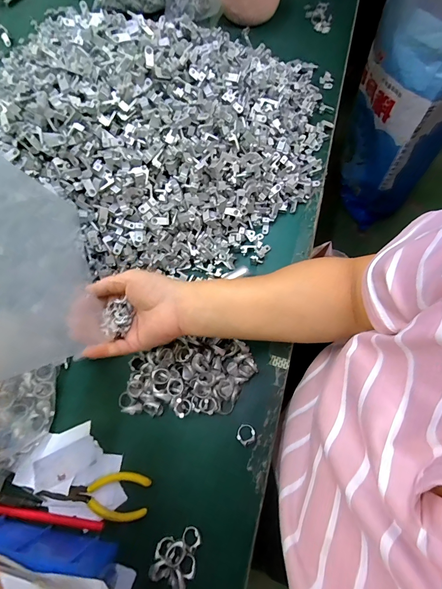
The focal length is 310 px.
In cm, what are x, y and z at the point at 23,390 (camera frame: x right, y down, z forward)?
(-22.9, 11.2, 39.7)

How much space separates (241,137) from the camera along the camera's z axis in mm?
423

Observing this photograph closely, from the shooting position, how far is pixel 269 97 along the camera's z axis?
45.0cm

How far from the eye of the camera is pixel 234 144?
0.41 meters

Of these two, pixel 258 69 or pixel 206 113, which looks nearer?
pixel 206 113

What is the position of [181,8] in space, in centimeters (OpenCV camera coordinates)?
(-7.0, -54.5, 60.4)

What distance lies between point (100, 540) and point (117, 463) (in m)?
0.08

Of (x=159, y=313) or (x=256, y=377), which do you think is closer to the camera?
(x=159, y=313)

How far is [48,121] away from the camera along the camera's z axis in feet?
1.26

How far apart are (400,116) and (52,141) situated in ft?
2.74

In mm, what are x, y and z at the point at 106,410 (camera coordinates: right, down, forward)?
(-139, 144, 406)

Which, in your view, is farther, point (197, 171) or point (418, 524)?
point (197, 171)

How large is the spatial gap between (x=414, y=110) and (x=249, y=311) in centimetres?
77.5

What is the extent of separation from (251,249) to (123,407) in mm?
263

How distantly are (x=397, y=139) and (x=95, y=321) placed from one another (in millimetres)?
909

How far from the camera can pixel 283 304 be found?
0.31m

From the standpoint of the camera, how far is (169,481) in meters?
0.37

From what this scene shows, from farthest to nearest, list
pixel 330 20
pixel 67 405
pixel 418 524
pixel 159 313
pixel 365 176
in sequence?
pixel 365 176
pixel 330 20
pixel 67 405
pixel 159 313
pixel 418 524

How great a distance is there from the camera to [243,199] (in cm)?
42.6

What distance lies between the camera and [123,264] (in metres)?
0.43

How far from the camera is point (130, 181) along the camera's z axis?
1.299 ft

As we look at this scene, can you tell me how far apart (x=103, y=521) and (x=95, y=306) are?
0.24m

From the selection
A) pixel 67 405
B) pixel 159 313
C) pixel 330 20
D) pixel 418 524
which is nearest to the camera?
pixel 418 524
